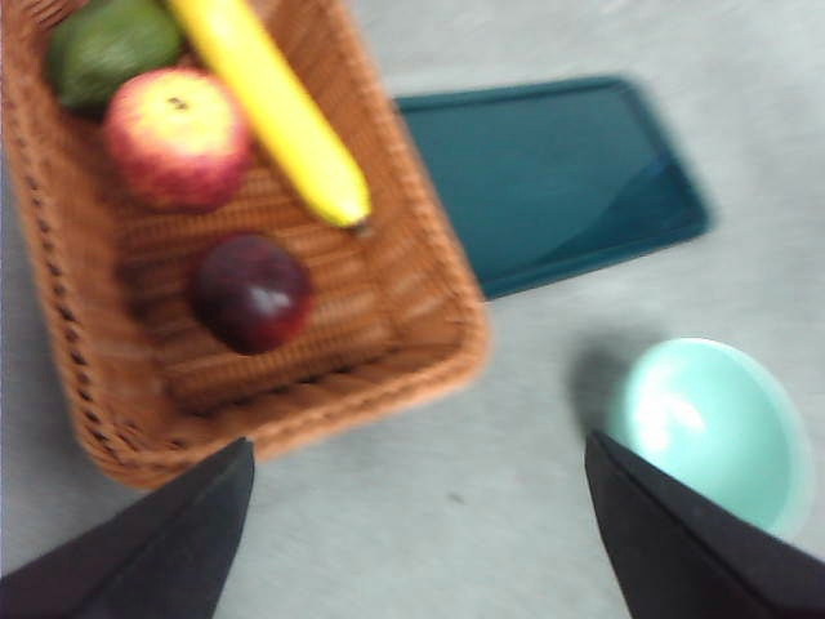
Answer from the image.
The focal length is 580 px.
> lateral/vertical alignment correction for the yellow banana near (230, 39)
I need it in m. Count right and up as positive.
(-0.107, 0.097)
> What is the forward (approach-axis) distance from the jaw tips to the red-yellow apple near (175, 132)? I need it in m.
0.186
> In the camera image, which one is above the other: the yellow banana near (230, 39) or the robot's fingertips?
the yellow banana near (230, 39)
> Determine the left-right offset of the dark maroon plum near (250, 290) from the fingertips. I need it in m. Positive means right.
-0.081
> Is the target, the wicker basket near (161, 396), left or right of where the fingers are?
left
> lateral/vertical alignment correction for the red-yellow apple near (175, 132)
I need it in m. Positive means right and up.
(-0.118, 0.053)
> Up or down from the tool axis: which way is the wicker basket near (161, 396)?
down
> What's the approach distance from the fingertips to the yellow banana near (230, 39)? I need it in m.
0.251
